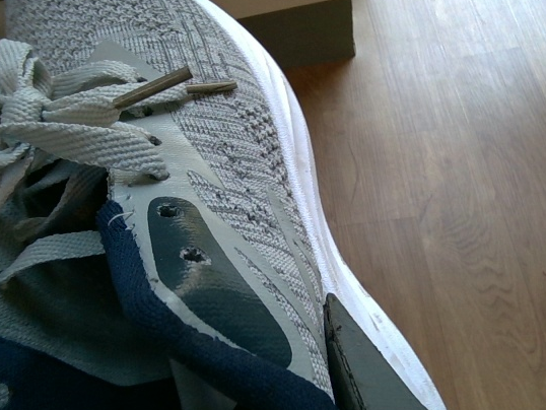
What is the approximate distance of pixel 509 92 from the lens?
616 millimetres

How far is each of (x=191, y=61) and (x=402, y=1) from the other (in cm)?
77.0

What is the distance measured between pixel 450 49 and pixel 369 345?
726mm

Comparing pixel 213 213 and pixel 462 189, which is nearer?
pixel 213 213

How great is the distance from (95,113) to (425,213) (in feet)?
1.765

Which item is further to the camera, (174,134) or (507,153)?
(507,153)

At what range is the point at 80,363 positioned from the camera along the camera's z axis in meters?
0.107

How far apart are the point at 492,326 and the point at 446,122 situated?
308mm

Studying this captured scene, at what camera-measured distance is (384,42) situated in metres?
0.715

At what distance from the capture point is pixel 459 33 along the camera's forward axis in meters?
0.691

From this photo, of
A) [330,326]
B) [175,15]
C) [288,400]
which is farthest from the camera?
[175,15]

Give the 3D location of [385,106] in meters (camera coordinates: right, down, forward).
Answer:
(0.181, -0.160, 0.653)

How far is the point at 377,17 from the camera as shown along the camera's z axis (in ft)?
2.447

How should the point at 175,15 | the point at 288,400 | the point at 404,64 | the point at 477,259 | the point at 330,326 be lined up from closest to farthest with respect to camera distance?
1. the point at 288,400
2. the point at 330,326
3. the point at 175,15
4. the point at 477,259
5. the point at 404,64

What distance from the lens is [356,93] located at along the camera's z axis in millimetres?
676

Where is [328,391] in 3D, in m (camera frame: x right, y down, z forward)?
(0.009, 0.031, 0.067)

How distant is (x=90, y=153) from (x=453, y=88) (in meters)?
0.674

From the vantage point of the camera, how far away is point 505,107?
23.94 inches

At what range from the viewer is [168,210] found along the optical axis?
0.240ft

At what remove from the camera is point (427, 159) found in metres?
0.596

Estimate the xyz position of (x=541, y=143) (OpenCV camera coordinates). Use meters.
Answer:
(0.387, -0.089, 0.571)

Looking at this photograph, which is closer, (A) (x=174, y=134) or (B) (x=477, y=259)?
(A) (x=174, y=134)

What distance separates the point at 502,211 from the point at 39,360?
0.576m
